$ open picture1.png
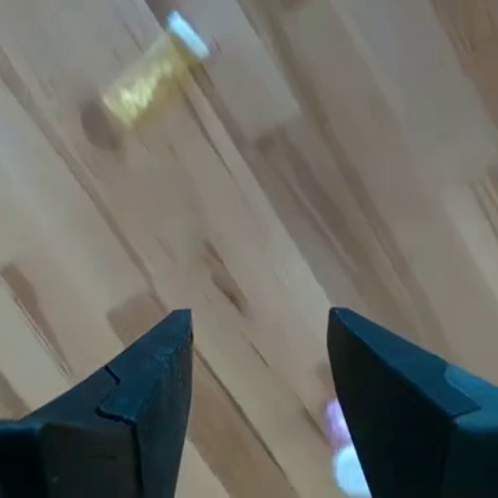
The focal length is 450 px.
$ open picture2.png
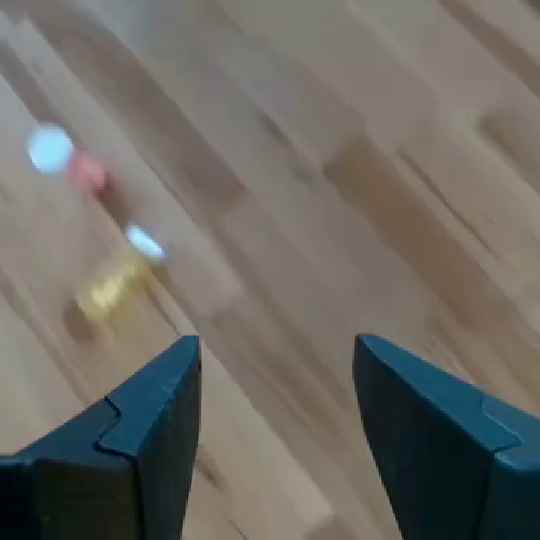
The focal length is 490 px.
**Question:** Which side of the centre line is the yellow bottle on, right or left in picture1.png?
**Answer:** left

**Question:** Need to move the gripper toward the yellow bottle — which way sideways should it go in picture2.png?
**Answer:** left

